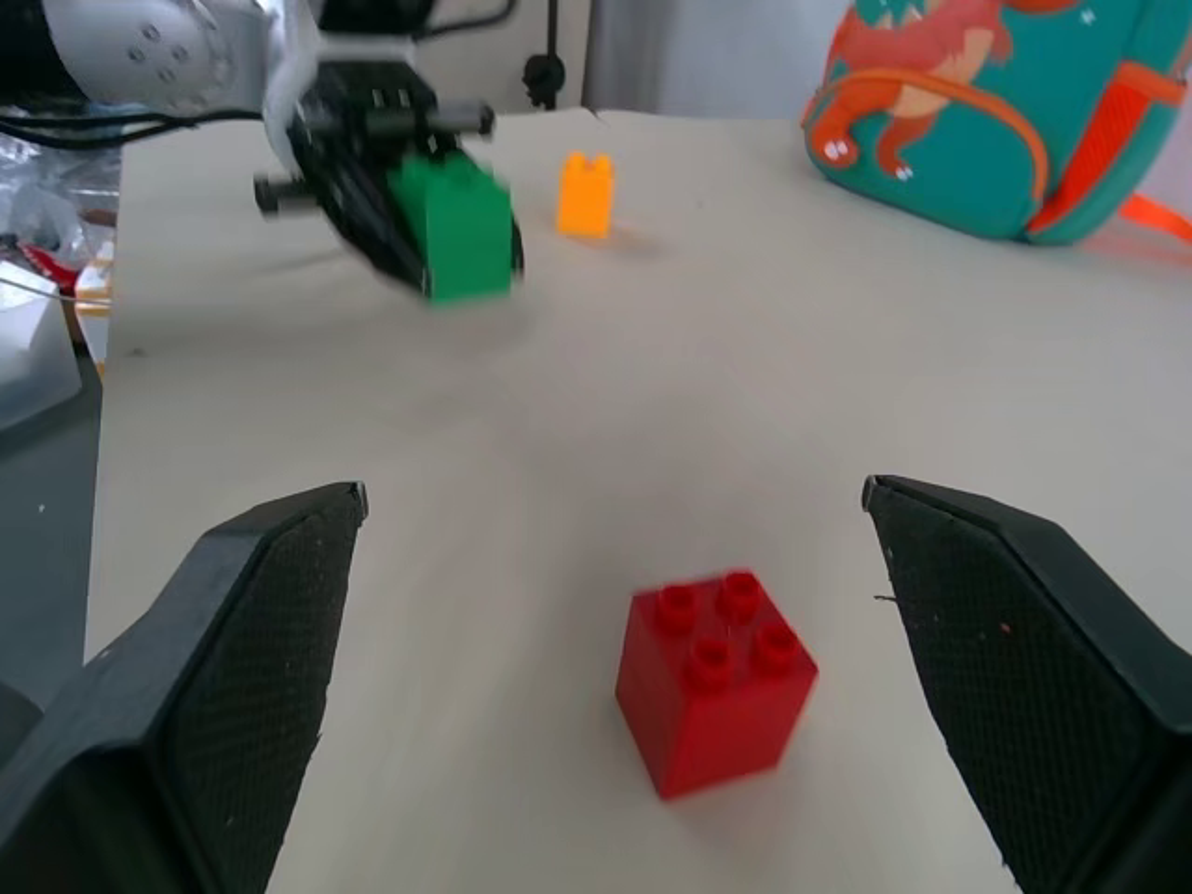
What's the minimum gripper opening that fits around the yellow-orange cube near (587,196)? (in centimetres) Return JSON.
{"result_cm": 3.3}
What's the real length of the yellow-orange cube near (587,196), longest dimension? (in centimetres) Return JSON.
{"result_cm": 4.8}
What distance separates the yellow-orange cube near (587,196) from the camera? (in centimetres) Return JSON.
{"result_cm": 44.2}
